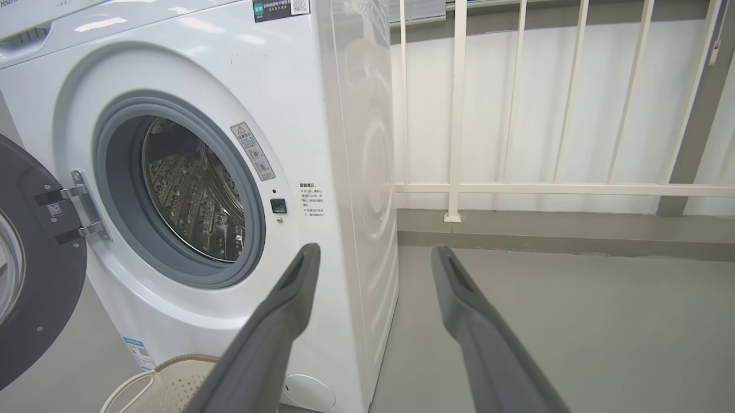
**Is the point at (372, 224) nearer the camera than the pale railing @ (459, 114), or is it the reverse?
(A) the pale railing @ (459, 114)
(B) the point at (372, 224)**
B

**closest to cam between the point at (645, 391) and the point at (527, 210)?
(A) the point at (645, 391)
(B) the point at (527, 210)**
A

**Which is farther away in this picture, the point at (552, 284) or the point at (495, 158)?
(A) the point at (495, 158)
(B) the point at (552, 284)**
A

**Where along the depth axis is the point at (633, 105), counting from the camera?
(A) 1572 millimetres
(B) 914 millimetres**
B

**What distance separates the point at (495, 158) from the pale railing @ (459, 114)?
(A) 128 millimetres
(B) 233 millimetres**
B

